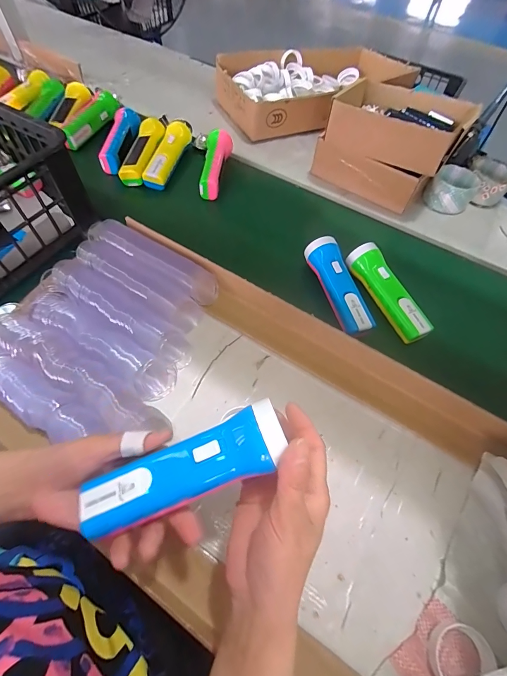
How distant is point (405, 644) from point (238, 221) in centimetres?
69.2

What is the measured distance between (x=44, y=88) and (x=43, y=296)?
56.5 cm

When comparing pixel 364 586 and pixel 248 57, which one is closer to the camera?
pixel 364 586

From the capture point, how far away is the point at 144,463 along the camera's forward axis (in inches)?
9.88

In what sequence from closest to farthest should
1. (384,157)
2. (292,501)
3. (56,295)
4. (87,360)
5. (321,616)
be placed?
(292,501), (321,616), (87,360), (56,295), (384,157)

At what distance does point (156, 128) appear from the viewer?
656 mm

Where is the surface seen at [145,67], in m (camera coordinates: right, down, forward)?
(-0.290, -0.728, 0.882)

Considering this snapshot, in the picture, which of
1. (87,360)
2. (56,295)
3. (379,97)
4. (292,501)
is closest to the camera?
(292,501)

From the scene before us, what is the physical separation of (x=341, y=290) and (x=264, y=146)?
1.409 feet

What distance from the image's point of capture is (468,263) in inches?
21.95

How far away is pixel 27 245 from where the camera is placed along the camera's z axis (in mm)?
483

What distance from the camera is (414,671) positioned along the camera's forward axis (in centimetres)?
29.2

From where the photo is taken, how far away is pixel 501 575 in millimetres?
328

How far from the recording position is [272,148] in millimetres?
709

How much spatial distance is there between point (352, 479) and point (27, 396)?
38.1cm

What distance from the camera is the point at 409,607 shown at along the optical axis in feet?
1.04

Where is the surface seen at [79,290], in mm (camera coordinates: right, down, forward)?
(-239, -65, 450)

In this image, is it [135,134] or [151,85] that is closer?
[135,134]

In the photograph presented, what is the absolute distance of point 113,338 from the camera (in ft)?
1.37

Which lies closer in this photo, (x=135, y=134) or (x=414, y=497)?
(x=414, y=497)

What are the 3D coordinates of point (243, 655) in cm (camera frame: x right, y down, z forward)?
(-0.6, 20.5, 21.2)

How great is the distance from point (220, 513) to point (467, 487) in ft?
0.90

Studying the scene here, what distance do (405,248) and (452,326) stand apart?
0.550 feet
